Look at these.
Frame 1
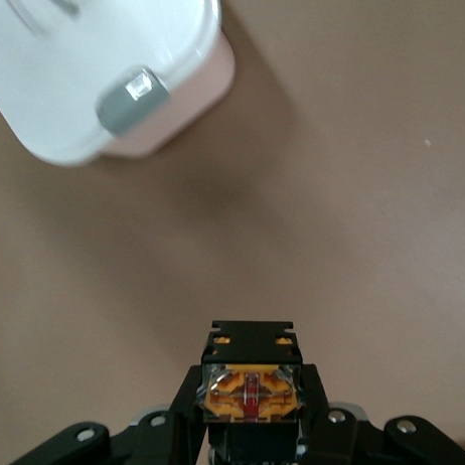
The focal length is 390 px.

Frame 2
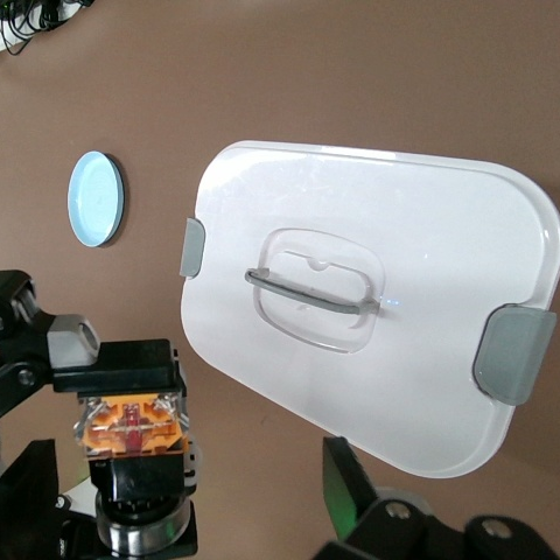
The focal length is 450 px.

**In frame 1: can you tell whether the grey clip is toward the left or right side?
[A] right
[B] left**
B

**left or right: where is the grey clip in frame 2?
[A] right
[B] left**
A

